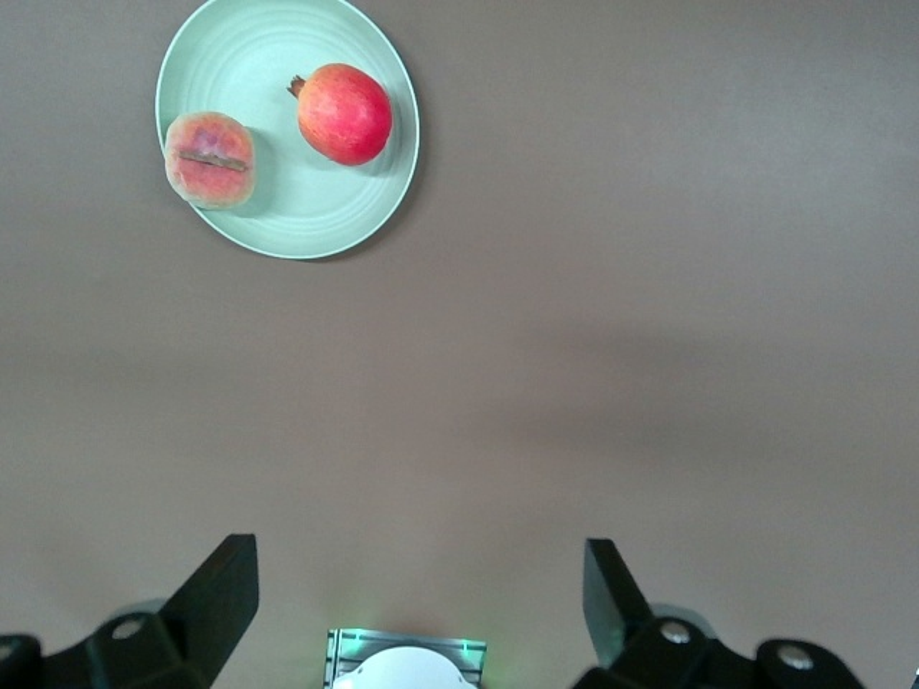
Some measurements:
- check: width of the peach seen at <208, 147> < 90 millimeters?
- Yep
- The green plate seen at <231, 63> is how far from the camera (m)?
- Around 0.483 meters
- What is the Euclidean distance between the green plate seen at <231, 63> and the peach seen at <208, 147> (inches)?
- Around 3.8 inches
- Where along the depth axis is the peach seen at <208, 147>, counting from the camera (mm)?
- Around 444 millimeters
